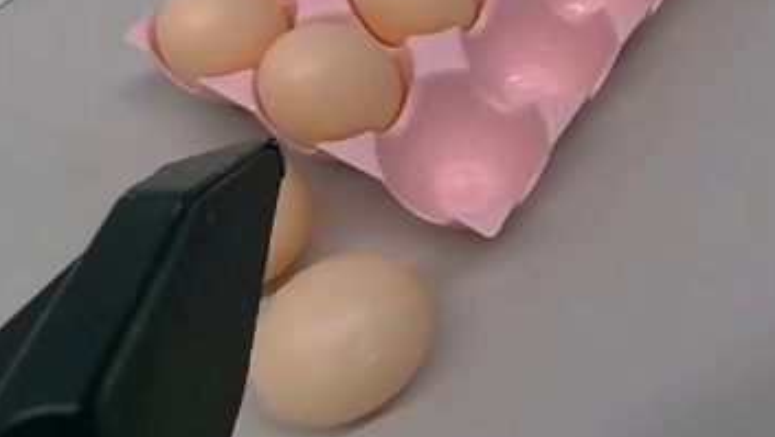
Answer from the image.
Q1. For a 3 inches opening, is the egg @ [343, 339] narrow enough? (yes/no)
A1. yes

